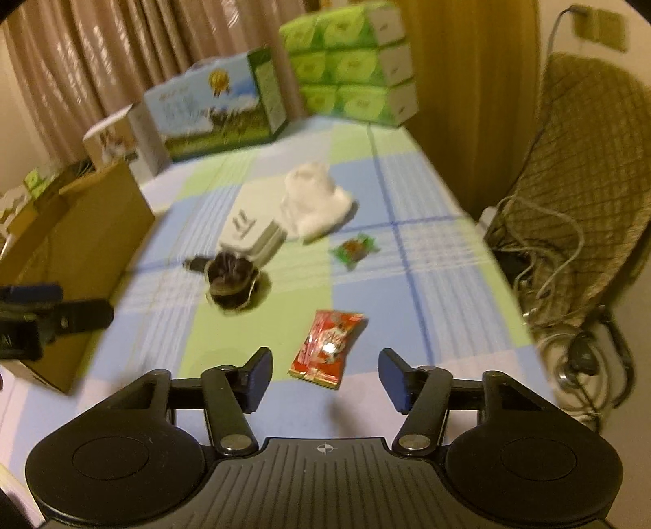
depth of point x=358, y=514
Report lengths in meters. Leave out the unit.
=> 0.04
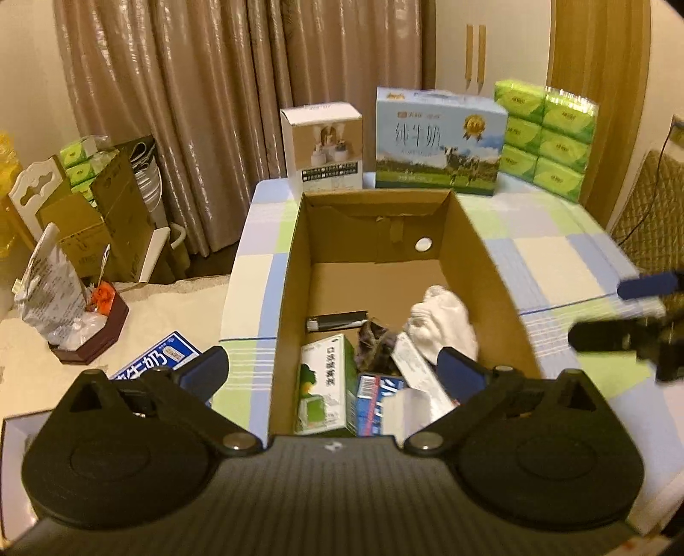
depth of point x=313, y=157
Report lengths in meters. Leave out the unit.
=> 0.55
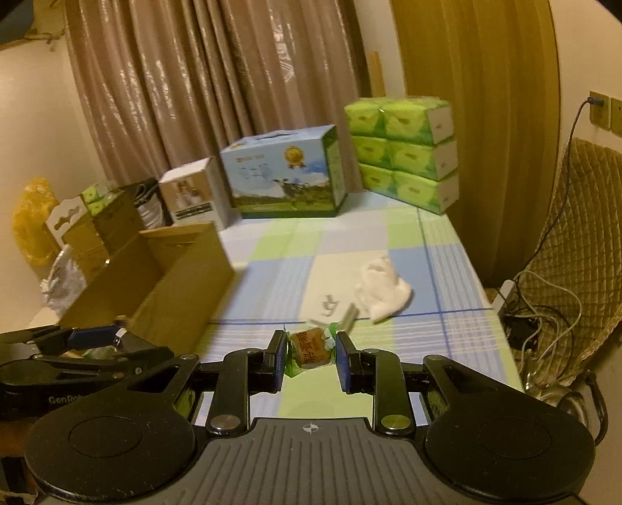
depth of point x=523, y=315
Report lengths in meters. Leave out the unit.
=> 0.68
